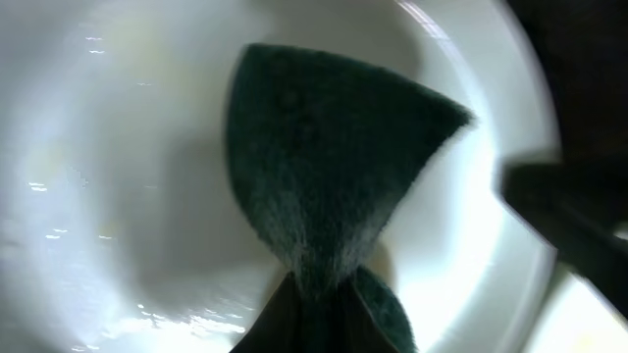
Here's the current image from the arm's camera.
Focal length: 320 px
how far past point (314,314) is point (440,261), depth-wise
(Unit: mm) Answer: 57 mm
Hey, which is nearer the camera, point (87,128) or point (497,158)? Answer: point (87,128)
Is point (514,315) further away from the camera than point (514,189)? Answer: yes
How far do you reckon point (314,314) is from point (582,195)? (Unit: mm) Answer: 103 mm
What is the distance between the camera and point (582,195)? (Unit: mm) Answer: 111 mm
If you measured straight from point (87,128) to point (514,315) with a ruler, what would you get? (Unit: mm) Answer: 190 mm
